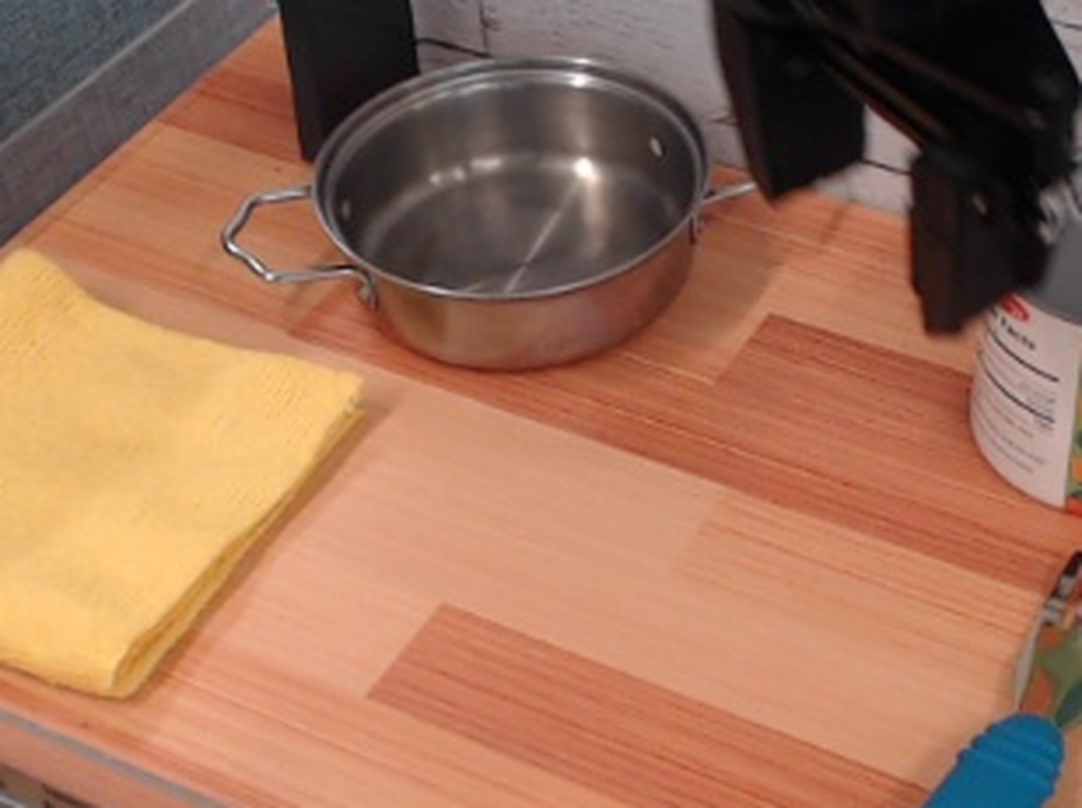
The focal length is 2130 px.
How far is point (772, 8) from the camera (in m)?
0.417
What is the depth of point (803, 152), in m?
0.447
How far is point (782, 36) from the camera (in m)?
0.422
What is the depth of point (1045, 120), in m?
0.362
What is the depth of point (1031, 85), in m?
0.367
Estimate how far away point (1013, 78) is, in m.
0.369
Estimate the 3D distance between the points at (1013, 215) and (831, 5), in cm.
5.1
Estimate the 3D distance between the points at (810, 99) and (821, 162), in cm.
1.8
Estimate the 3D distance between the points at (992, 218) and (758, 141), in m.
0.071
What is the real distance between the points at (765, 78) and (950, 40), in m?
0.059
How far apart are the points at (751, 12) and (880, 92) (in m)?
0.033
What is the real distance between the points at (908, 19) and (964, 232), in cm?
3.9
